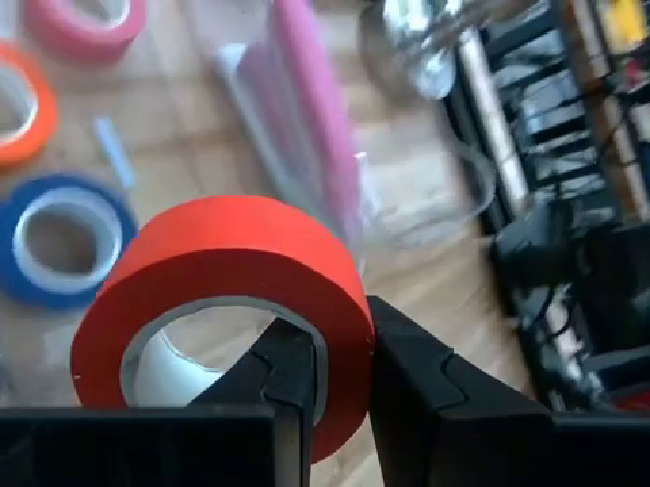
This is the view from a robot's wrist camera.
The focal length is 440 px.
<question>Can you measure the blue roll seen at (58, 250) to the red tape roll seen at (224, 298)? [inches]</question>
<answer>~6.3in</answer>
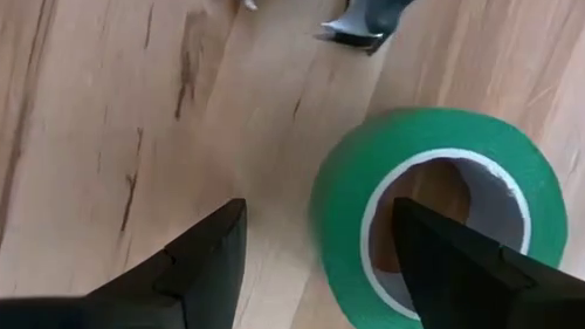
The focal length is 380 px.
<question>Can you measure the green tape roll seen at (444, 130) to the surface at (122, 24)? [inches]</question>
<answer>~3.6in</answer>
